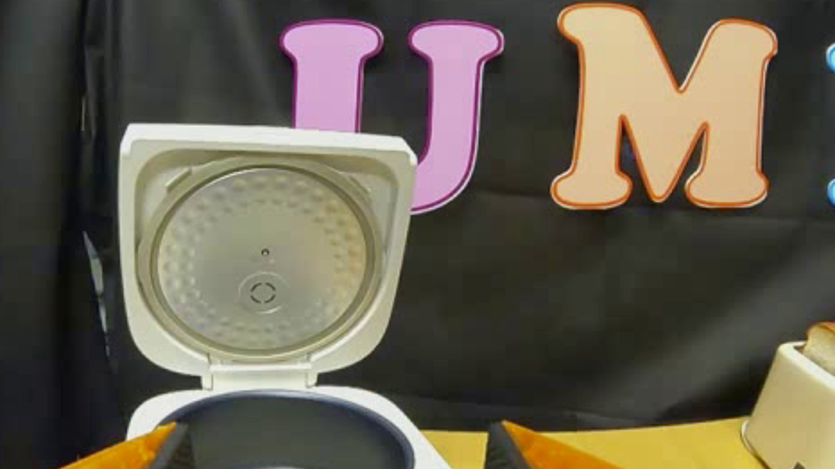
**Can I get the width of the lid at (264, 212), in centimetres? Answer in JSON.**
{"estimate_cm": 22.8}

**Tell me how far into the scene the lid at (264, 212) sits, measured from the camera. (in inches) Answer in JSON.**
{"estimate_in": 17.5}

